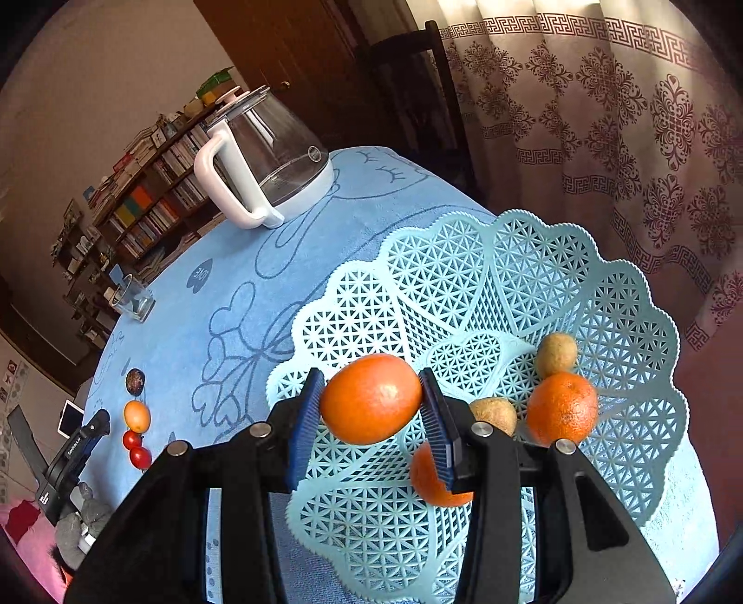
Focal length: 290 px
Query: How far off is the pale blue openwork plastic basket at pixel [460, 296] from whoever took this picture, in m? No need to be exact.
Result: Depth: 0.18 m.
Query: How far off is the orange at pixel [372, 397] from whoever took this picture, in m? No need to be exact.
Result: Depth: 0.10 m.
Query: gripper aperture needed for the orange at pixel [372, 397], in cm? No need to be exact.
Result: 4 cm, roughly.
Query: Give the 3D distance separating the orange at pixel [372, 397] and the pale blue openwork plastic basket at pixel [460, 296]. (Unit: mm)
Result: Roughly 111 mm.
